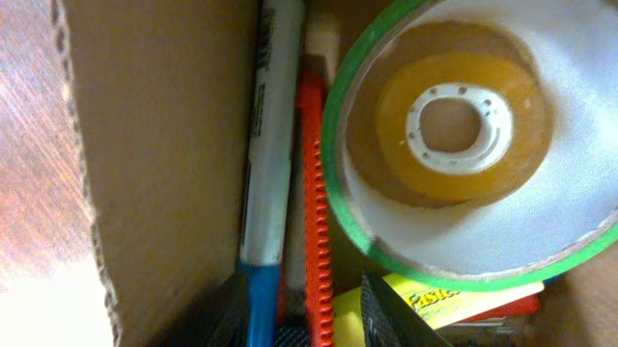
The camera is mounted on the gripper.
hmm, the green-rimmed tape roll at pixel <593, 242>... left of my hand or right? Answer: right
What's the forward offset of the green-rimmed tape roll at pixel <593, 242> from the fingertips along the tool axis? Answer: 1.8 centimetres
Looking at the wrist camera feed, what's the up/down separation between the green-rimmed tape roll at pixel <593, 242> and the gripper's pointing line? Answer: up by 0.3 centimetres
